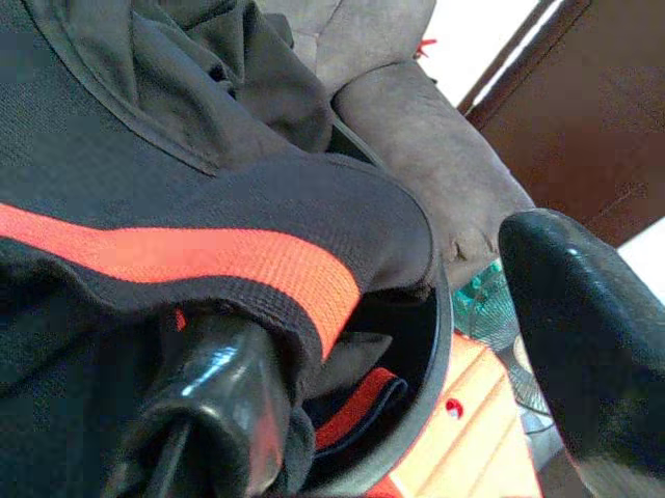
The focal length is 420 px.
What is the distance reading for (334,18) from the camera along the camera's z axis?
0.879 metres

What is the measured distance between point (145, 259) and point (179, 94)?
0.099m

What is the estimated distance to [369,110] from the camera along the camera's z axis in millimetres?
942

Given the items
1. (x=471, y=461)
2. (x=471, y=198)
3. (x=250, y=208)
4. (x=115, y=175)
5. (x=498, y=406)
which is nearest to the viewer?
(x=250, y=208)

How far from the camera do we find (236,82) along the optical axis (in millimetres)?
230

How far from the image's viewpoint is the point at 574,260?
75 millimetres

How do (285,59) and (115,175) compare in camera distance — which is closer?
(115,175)

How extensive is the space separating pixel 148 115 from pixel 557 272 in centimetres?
13.2

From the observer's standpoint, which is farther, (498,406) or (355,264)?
(498,406)

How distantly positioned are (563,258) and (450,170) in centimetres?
78.6

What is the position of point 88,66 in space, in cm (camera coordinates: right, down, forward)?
(-8.1, -5.8, 13.8)

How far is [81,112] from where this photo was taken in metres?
0.131

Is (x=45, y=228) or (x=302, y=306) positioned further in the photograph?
(x=45, y=228)

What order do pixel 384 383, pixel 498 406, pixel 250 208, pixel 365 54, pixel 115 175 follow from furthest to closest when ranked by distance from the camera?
pixel 365 54
pixel 498 406
pixel 384 383
pixel 115 175
pixel 250 208

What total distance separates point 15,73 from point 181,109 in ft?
0.160

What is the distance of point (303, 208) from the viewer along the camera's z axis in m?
0.086

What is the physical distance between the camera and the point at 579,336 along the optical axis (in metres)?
0.071

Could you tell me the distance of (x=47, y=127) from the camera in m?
0.125

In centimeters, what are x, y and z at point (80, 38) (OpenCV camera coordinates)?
(-8.5, -6.8, 13.9)

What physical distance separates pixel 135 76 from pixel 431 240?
0.121 metres

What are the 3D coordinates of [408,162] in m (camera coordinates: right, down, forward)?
(0.151, -0.166, 0.855)

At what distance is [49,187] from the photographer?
119 millimetres

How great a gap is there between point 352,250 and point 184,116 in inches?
4.12
